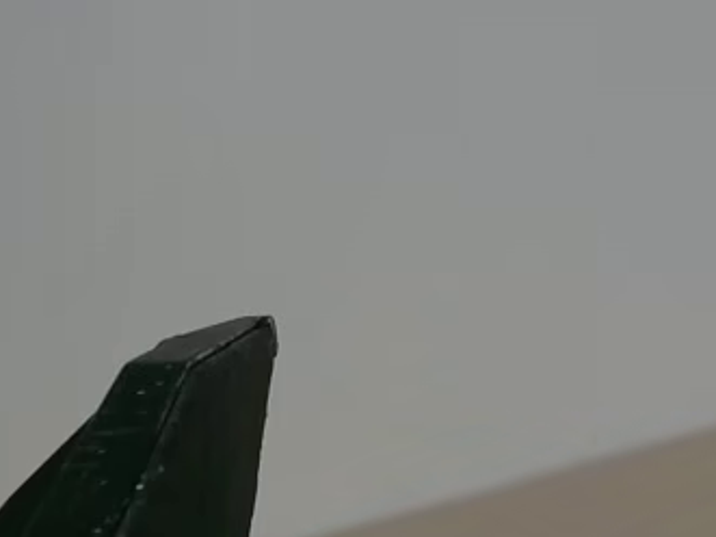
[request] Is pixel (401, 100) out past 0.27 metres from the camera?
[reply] yes
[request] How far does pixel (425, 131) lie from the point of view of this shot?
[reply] 0.566 metres
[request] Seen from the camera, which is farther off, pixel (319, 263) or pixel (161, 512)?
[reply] pixel (319, 263)
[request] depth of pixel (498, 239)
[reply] 0.590 metres
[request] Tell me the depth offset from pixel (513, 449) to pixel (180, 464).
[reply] -0.550 metres
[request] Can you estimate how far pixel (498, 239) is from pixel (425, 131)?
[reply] 0.092 metres
